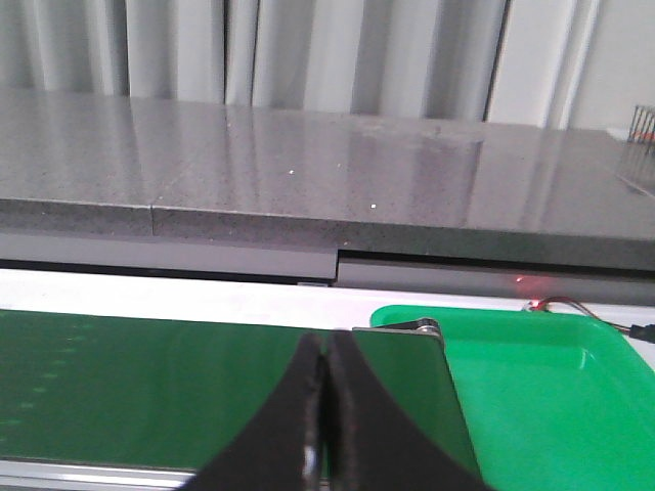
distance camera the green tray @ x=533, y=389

About 18.9 in.

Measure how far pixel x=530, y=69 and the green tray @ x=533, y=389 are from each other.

About 32.7 in.

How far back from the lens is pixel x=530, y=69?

About 43.1 in.

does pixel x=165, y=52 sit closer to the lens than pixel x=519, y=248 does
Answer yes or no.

No.

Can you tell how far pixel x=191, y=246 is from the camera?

About 23.9 in.

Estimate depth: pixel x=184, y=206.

About 23.3 in.

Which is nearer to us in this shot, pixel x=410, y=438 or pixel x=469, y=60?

Pixel x=410, y=438.

